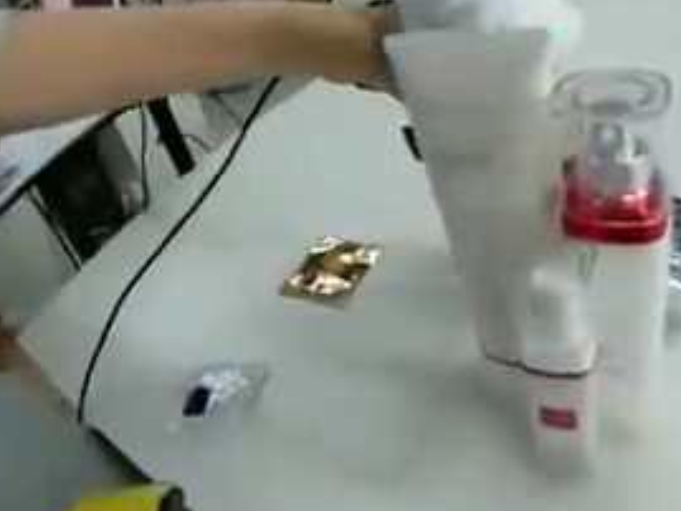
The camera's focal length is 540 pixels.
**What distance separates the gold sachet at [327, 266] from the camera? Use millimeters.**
406

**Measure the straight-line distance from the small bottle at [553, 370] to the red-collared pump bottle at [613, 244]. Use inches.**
1.9

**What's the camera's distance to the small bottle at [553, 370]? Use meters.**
0.169

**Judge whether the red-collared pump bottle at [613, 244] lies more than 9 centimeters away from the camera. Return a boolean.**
true

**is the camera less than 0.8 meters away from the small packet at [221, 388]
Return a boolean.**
true

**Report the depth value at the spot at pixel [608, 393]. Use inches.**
7.9

